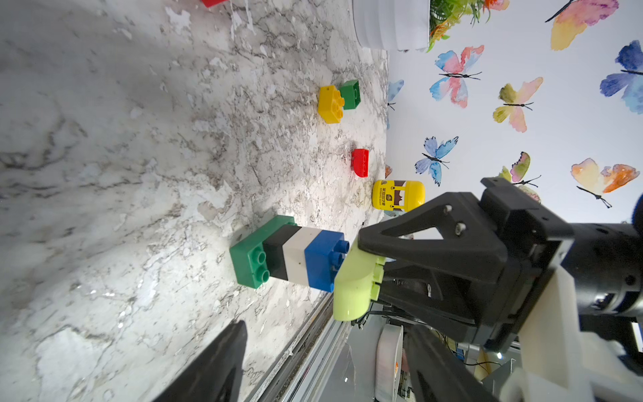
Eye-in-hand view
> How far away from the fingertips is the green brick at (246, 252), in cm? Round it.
9 cm
